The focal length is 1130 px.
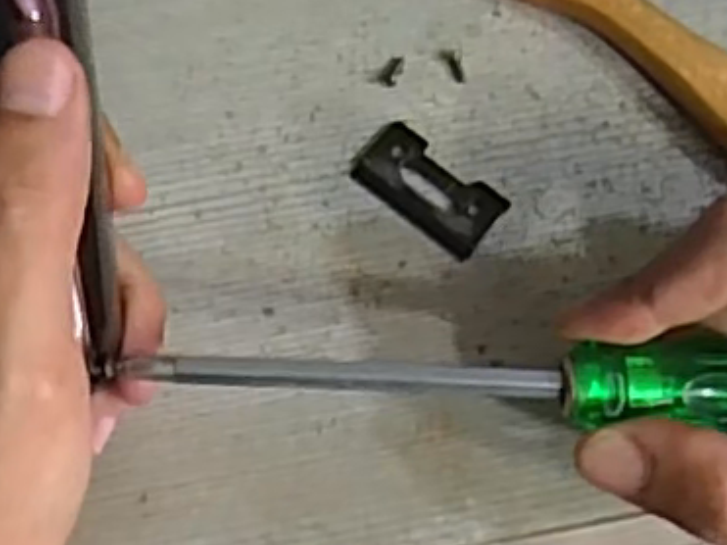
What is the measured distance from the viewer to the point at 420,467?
0.29 meters

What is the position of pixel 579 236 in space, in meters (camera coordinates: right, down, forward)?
(0.058, -0.010, 0.305)

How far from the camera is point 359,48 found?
325 millimetres

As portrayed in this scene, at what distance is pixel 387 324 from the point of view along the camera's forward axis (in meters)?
0.30

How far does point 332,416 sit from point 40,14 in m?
0.12

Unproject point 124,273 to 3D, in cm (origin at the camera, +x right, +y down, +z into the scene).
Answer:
(-5.8, 0.0, 28.2)

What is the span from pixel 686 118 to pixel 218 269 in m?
0.14

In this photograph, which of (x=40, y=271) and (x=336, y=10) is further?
(x=336, y=10)

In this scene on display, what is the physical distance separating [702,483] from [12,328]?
14.2cm

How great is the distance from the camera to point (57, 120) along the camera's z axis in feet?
0.76

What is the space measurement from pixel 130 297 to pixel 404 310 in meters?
0.07

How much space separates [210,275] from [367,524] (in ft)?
0.25

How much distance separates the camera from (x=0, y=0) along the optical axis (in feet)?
0.80

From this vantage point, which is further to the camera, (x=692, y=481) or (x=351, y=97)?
(x=351, y=97)

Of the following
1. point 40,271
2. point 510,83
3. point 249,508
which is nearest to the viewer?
point 40,271

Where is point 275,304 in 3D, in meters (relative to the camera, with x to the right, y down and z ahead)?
(-0.023, 0.008, 0.305)

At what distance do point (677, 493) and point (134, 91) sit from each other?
0.18 meters

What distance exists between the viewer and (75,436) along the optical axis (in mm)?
236

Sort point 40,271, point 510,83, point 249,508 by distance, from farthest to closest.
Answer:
point 510,83
point 249,508
point 40,271

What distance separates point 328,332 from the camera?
30.2cm

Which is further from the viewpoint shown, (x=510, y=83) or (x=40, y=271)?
(x=510, y=83)

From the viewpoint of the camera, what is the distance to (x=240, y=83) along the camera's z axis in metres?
0.33

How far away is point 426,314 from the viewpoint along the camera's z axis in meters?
0.30
